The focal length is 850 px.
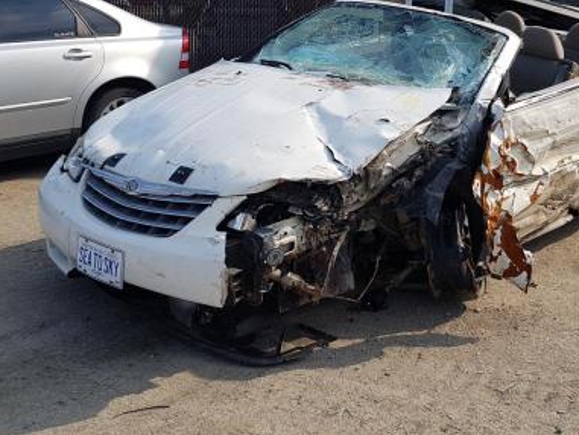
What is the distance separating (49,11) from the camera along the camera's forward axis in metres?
7.16

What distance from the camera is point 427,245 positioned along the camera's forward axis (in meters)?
4.23

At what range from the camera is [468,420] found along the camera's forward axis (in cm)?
348

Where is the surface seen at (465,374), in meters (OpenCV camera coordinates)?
(0.80, 0.72, 3.86)

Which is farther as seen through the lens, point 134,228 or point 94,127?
point 94,127

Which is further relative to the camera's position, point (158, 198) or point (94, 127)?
point (94, 127)

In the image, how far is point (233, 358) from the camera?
398 cm

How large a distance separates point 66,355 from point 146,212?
30.8 inches

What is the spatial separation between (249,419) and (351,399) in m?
0.45

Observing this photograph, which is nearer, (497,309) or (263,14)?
(497,309)

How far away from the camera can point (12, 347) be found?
4.18 m

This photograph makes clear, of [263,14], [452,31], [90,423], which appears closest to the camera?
[90,423]

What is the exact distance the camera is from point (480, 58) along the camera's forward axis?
16.3 feet

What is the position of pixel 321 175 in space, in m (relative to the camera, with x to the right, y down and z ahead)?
(0.14, -0.19, 3.83)

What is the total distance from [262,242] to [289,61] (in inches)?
80.0

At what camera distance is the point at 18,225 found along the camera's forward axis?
6033 millimetres

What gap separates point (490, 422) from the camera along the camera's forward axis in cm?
346

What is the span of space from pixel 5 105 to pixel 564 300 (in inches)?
177

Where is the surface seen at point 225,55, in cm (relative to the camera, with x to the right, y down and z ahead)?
(-88, -225, 1193)

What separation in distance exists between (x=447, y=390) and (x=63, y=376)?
66.9 inches

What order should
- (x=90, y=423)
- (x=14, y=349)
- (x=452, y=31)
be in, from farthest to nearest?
(x=452, y=31), (x=14, y=349), (x=90, y=423)

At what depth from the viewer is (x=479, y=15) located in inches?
292

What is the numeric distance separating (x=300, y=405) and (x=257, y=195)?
0.92m
